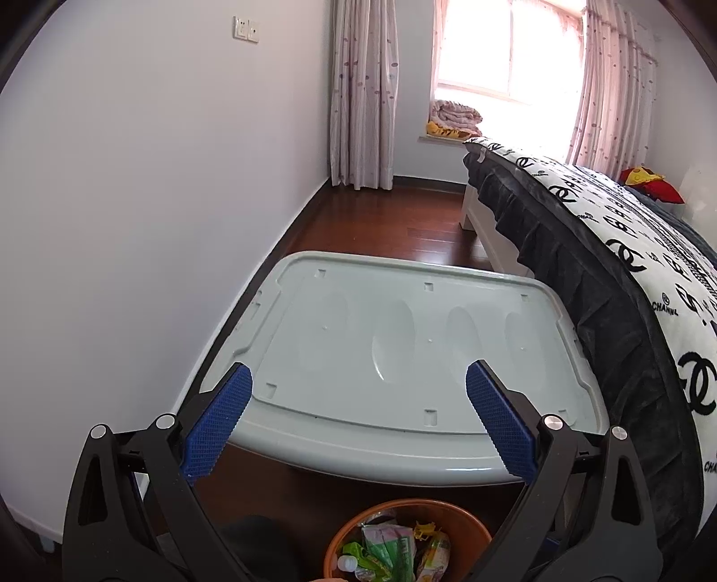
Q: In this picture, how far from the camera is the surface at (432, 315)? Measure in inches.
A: 19.0 inches
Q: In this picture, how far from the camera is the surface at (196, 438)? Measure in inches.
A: 2.4 inches
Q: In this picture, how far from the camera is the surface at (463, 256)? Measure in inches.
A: 52.9 inches
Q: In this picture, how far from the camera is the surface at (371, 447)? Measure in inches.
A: 11.7 inches
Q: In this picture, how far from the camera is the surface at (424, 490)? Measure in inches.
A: 20.3 inches
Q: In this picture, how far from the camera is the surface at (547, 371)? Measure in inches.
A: 14.8 inches
